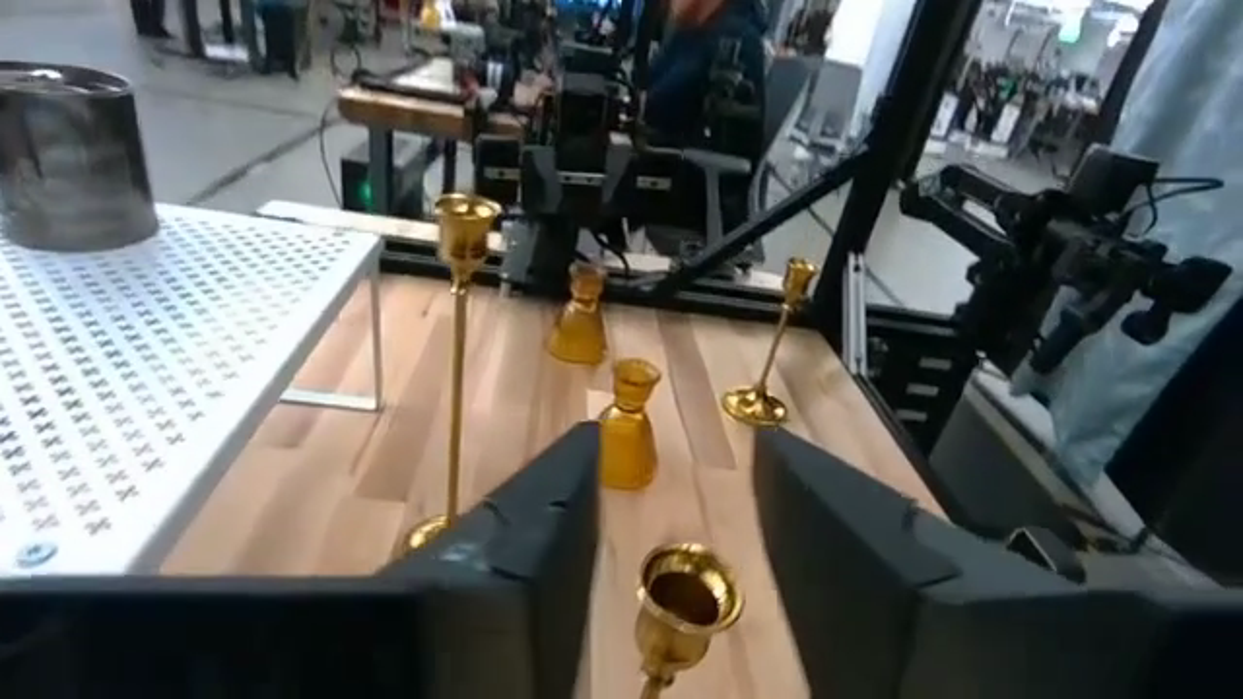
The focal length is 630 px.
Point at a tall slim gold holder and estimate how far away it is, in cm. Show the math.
Position in the image: (688, 589)
Endpoints: (636, 621), (735, 621)
Apparent size = 735 - 636 = 99 px
True size: about 2.9 cm
Depth = focal length * true size / apparent size = 630 * 2.9 / 99 = 18.5 cm
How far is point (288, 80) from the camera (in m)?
4.63
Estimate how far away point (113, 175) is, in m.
0.38
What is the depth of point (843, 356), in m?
0.78
